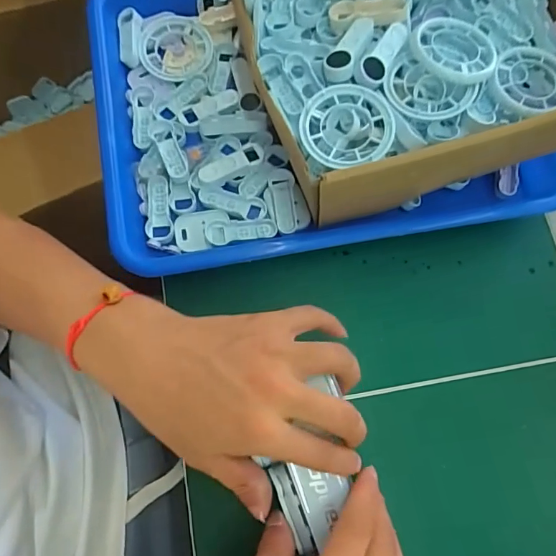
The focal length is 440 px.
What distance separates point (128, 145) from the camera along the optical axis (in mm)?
336

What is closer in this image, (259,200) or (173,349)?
(173,349)

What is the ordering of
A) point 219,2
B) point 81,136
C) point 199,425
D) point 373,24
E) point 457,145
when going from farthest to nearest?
point 81,136
point 219,2
point 373,24
point 457,145
point 199,425

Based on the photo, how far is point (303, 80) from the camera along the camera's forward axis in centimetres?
29.1

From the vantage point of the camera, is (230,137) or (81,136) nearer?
(230,137)

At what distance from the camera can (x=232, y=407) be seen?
8.17 inches

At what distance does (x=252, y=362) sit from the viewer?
21.9 centimetres

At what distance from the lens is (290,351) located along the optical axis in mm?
227

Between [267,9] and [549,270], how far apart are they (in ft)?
0.897

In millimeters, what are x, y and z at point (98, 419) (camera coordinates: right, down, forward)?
(-147, 117, 360)

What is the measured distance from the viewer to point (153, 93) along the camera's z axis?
349 mm

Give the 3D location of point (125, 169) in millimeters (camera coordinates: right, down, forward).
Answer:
(-112, -79, 327)

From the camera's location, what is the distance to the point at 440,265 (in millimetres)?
322

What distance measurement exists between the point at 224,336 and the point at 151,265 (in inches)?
3.70

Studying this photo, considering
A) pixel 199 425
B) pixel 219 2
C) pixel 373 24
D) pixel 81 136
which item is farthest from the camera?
pixel 81 136

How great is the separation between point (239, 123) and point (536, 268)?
0.808 feet

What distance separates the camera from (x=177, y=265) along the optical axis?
0.289 meters

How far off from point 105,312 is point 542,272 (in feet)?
0.990

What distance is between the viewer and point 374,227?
29.9 centimetres

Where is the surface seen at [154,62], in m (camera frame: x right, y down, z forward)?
(-0.098, -0.171, 0.359)

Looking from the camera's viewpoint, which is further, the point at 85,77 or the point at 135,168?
the point at 85,77

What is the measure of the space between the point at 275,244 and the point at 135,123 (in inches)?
5.89

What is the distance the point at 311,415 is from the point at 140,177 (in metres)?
0.214
